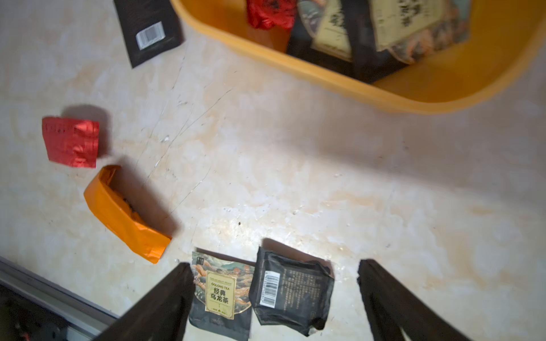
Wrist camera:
Operator: Tell me whether the oolong bag near (x=220, y=313) is left or right of the end effector.
Robot: Going by the photo, left.
Operator: State the gripper-frame displacement from the fingertips to the red sachet near (x=71, y=135).
Robot: To get to the red sachet near (x=71, y=135): 25.1cm left, 1.7cm up and 16.1cm forward.
Operator: how far ahead along the gripper direction is the oolong bag near (x=220, y=313)
Robot: The oolong bag near (x=220, y=313) is 7.0cm ahead.
